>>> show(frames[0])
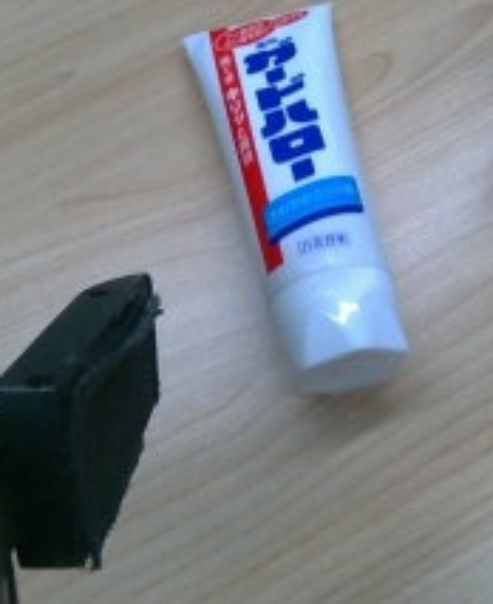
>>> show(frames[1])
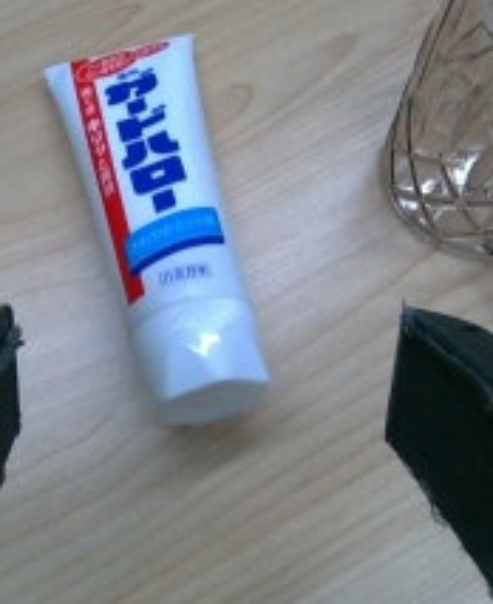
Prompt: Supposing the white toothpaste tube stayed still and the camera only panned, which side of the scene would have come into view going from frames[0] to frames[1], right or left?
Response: right

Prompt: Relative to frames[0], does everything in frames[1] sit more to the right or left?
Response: left

